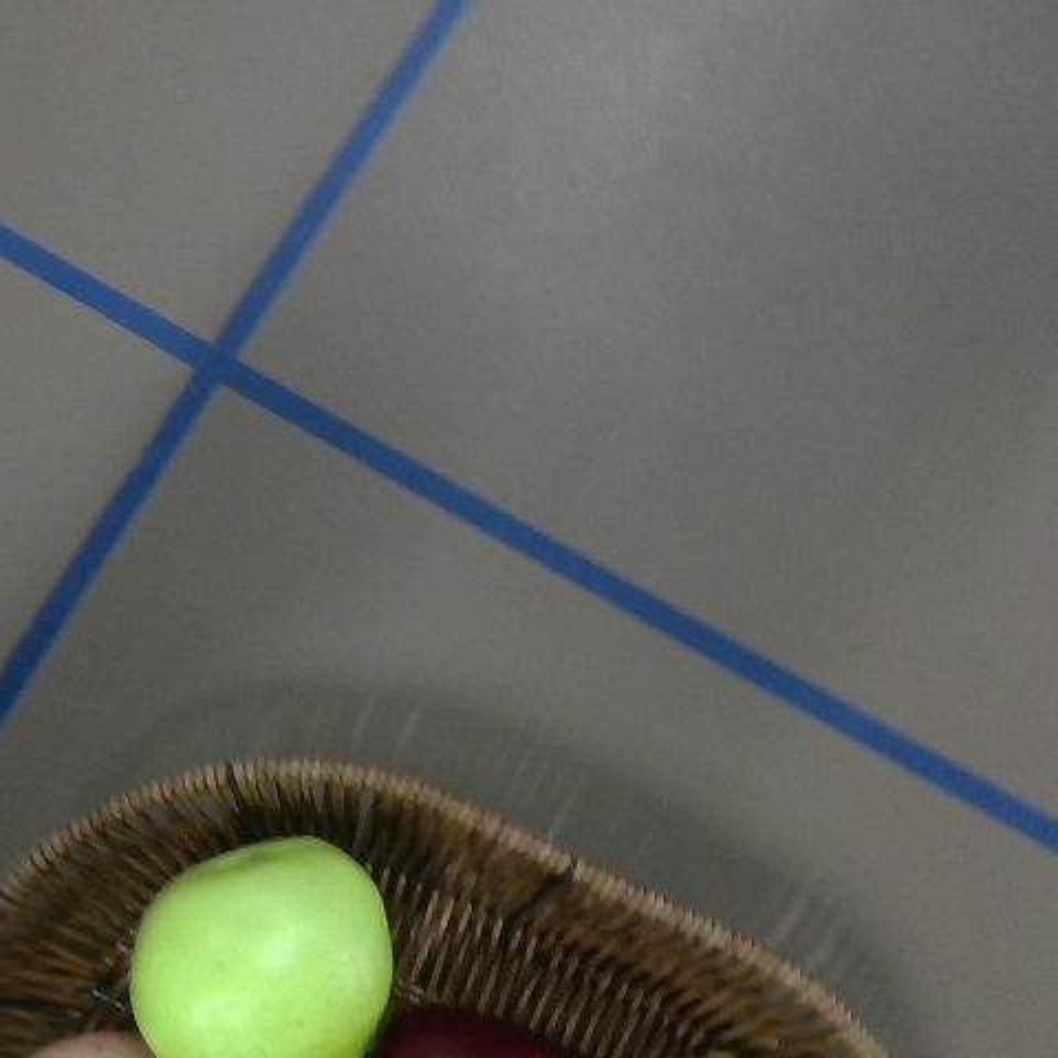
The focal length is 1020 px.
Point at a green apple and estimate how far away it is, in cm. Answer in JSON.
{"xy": [263, 953], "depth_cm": 26.1}
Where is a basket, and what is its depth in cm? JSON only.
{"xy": [514, 931], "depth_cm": 31.9}
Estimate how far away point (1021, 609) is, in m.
0.34
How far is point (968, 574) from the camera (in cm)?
34.1
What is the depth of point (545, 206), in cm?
34.9
